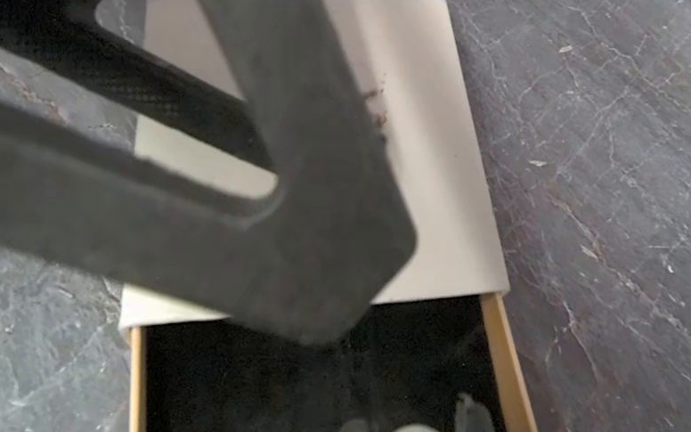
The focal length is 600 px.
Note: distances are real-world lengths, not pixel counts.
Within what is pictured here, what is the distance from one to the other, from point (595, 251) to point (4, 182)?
0.604ft

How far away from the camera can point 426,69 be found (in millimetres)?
175

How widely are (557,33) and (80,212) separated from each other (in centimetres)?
22.1

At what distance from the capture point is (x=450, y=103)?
0.560 feet

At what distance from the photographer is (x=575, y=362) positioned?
18.3cm

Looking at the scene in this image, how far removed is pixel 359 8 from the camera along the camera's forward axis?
7.09 inches

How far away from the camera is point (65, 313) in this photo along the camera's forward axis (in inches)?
6.87

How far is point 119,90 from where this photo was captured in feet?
0.40

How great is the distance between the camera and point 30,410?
165 mm

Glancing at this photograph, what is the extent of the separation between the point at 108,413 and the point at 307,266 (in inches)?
5.03

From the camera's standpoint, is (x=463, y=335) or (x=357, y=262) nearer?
(x=357, y=262)

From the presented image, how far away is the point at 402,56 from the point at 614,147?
94 millimetres

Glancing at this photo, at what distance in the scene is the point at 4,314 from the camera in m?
0.17

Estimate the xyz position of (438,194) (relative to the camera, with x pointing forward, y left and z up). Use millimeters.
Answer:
(159, -26, 6)

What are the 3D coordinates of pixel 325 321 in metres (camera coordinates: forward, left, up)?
(0.062, 0.002, -0.009)

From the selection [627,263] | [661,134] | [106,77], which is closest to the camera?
[106,77]

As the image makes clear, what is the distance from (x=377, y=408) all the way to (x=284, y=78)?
114 millimetres

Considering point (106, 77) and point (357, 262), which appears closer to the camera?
point (357, 262)

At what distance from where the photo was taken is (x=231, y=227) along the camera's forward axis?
0.06 metres

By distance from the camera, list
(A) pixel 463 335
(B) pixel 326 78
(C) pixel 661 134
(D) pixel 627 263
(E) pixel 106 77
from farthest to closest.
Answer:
(C) pixel 661 134 > (D) pixel 627 263 > (A) pixel 463 335 > (E) pixel 106 77 > (B) pixel 326 78

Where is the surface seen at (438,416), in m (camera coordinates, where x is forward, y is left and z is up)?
(0.154, -0.024, -0.045)

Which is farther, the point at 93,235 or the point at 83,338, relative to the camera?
the point at 83,338

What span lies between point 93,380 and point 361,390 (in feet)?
0.23
